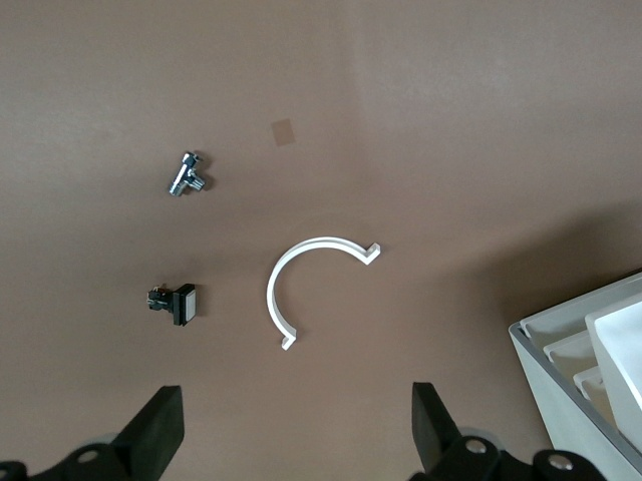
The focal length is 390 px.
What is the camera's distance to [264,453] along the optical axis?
2.087 ft

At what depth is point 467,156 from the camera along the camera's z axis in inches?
19.48

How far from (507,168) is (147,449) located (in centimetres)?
50.5

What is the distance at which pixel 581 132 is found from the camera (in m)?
0.487

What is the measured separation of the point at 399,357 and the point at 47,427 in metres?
0.568

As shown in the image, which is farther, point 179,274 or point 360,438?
point 360,438

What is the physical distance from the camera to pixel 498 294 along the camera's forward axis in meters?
0.553

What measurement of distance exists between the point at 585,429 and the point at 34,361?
735mm

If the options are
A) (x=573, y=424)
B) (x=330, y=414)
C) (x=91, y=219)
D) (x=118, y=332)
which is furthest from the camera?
(x=330, y=414)

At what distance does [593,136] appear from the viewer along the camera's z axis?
48.9 centimetres

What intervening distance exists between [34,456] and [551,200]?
0.879 m

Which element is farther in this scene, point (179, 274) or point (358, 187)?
point (179, 274)

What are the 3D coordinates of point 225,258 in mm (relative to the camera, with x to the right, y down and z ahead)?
(-135, 18, 532)

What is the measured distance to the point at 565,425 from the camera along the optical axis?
1.630ft

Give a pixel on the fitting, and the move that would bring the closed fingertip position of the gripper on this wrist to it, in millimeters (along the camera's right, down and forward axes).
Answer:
(188, 173), offset (-159, -151, 318)

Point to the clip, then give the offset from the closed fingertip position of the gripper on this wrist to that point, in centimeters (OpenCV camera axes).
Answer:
(274, 285), offset (-5.9, -0.6, 38.1)

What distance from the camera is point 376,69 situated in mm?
462

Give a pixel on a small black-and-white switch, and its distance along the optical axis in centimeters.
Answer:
(173, 304), 52.3 centimeters

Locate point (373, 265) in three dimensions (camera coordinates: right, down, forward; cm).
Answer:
(6.8, 2.8, 53.8)

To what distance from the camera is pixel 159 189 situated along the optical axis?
19.79 inches
